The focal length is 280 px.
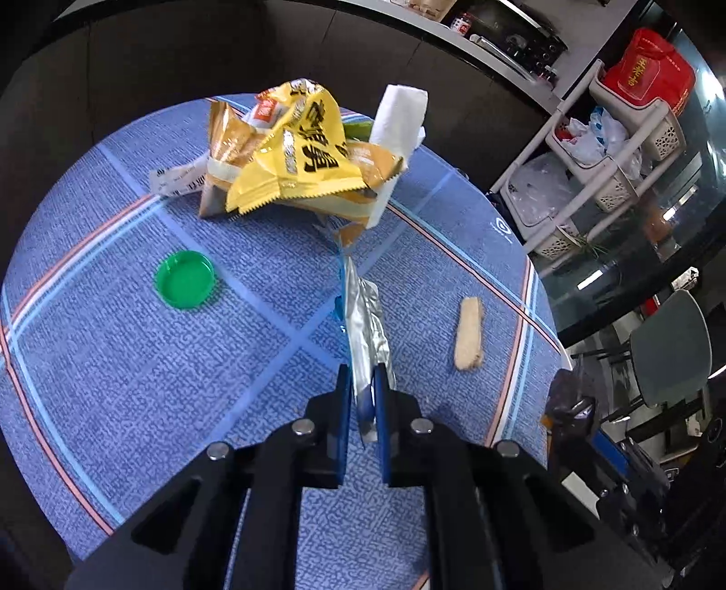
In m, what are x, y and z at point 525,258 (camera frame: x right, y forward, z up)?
(0.212, 0.320, 0.057)

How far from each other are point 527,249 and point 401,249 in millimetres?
763

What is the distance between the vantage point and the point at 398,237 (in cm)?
24.2

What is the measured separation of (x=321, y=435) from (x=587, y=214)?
1.070 m

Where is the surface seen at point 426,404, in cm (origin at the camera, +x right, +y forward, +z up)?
(4.2, 17.3, -6.8)

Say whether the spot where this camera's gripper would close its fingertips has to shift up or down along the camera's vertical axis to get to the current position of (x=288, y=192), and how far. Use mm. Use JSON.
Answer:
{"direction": "up", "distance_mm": 86}

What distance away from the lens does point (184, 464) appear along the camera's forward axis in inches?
4.04

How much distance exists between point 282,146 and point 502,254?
10.78 inches

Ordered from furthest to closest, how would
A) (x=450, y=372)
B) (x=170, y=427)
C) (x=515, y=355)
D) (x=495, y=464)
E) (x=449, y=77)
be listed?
(x=449, y=77), (x=515, y=355), (x=450, y=372), (x=170, y=427), (x=495, y=464)

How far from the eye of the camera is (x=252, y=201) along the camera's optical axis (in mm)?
122

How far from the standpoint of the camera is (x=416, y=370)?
7.22 inches

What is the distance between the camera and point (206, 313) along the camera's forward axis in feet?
0.486

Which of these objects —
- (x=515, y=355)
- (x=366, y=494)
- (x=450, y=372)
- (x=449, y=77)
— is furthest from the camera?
(x=449, y=77)

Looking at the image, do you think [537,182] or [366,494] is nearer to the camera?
[366,494]

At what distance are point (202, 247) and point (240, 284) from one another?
0.042m

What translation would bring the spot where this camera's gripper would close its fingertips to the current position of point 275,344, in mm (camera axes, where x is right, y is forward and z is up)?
(-51, 26, 10)

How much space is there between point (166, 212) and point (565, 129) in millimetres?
1087

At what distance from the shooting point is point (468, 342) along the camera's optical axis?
0.196 meters

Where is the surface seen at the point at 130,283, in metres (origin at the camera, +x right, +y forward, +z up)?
(-0.150, 0.133, 0.012)

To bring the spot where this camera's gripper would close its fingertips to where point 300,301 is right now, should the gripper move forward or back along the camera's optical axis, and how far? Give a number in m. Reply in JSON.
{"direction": "forward", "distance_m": 0.046}

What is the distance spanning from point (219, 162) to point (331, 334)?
0.420 feet

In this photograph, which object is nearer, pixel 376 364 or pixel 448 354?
pixel 376 364

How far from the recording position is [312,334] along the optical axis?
16.9cm

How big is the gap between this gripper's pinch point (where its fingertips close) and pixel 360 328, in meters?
0.023

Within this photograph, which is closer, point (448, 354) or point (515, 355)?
point (448, 354)

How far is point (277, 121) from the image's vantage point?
171 millimetres

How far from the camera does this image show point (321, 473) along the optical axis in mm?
67
